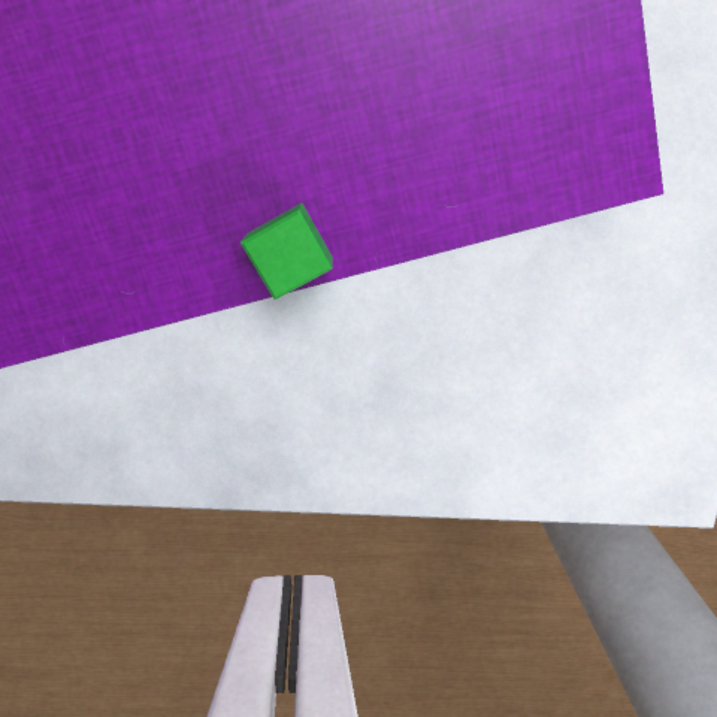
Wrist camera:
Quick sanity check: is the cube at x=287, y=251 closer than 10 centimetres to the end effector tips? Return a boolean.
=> false
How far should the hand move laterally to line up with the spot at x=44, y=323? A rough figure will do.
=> left: 14 centimetres
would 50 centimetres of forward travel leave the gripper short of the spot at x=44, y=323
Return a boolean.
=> false
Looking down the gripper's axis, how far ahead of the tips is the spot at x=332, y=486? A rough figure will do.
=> approx. 22 centimetres
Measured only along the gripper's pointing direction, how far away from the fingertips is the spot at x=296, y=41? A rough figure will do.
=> approx. 22 centimetres
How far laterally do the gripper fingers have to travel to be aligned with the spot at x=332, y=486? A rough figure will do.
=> right: 1 centimetre
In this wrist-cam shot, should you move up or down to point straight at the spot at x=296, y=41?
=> up
